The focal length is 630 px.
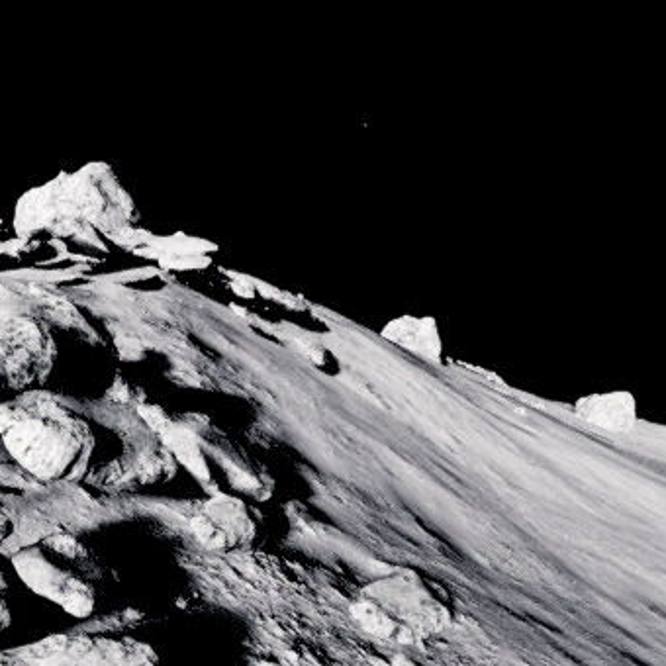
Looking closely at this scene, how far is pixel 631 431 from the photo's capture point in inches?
1533

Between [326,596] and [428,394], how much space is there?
10939 mm

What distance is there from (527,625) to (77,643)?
4.31 m

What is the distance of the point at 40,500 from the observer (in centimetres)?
362

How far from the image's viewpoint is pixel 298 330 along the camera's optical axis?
1459 centimetres

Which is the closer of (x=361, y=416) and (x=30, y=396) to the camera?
(x=30, y=396)

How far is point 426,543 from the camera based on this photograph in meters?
6.27

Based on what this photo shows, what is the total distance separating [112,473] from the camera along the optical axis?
3.53 meters

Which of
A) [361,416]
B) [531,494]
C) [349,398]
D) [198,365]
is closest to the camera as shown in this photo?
[198,365]

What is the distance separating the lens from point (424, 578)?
4843 millimetres

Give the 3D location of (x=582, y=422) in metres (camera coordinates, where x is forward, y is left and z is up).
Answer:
(38.25, -14.69, -5.52)

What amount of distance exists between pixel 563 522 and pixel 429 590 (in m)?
6.90

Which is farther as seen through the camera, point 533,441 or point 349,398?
point 533,441

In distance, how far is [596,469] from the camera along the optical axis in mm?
16803

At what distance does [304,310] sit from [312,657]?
10.8 meters

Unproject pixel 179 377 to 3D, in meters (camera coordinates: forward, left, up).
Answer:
(6.84, 1.72, -0.51)

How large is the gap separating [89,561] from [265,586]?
132 cm

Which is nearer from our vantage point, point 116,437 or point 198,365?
point 116,437

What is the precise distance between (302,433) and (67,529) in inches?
156

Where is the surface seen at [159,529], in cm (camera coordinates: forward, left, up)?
(390, 114, -130)

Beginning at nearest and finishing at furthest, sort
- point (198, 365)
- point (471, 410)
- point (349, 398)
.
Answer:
point (198, 365) → point (349, 398) → point (471, 410)

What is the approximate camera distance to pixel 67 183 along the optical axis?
55.0ft

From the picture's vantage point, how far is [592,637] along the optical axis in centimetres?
600
